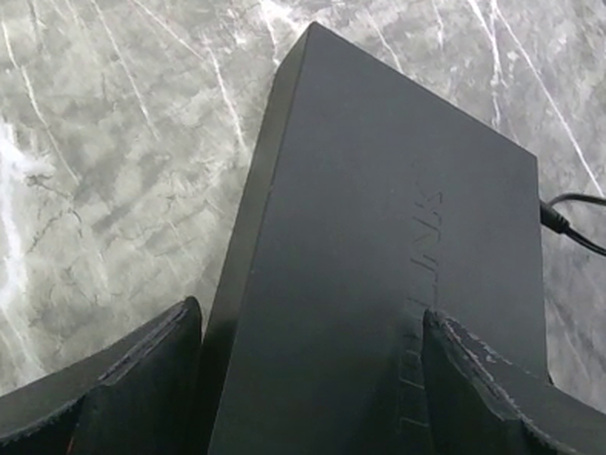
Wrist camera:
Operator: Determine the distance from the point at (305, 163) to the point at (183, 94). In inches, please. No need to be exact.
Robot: About 2 in.
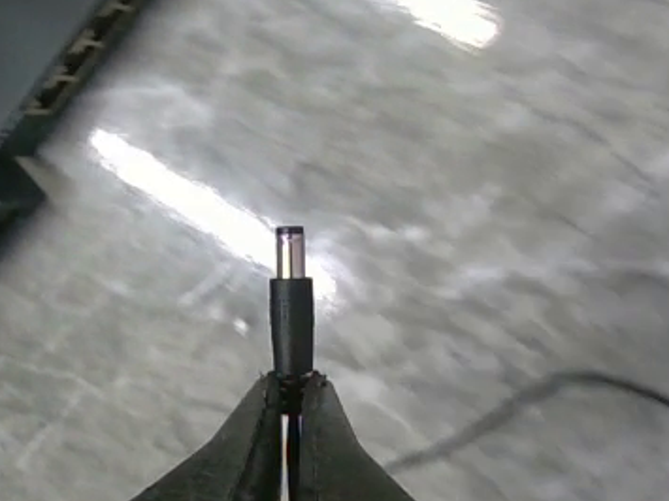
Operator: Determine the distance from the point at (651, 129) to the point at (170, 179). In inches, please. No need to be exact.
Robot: About 6 in.
